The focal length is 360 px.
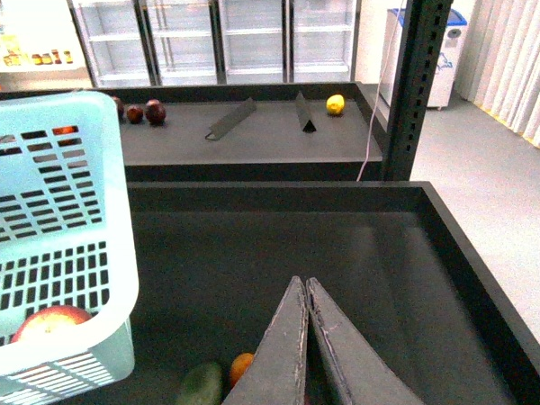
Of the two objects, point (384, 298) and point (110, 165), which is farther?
point (384, 298)

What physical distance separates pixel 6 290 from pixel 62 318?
13.0cm

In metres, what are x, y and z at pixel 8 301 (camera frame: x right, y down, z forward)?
(-0.294, 0.111, 0.400)

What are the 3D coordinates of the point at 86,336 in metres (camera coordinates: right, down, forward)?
(-0.103, 0.075, 0.200)

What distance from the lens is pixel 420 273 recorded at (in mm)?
661

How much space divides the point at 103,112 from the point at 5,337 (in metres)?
0.252

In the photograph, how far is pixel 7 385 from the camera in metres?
0.241

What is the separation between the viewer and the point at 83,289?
0.404 meters

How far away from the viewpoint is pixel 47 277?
1.383 ft

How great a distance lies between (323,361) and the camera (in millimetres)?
74

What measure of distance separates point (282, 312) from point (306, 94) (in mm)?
1505

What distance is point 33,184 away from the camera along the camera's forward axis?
39.2 cm

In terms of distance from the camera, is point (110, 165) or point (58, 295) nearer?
point (110, 165)

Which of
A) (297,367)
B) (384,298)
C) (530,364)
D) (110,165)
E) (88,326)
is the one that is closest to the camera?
(297,367)

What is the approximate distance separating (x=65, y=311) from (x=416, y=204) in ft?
2.357

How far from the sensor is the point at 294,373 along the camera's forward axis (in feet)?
0.210

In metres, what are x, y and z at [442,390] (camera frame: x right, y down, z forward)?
(0.233, 0.254, 0.472)

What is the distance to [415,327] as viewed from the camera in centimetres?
55.8

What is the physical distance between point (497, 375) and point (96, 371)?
0.510 meters

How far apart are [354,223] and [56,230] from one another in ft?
1.873

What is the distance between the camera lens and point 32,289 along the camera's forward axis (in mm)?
411

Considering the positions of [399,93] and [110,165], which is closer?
[110,165]

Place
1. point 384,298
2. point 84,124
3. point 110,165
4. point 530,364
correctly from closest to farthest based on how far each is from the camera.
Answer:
point 110,165, point 84,124, point 530,364, point 384,298
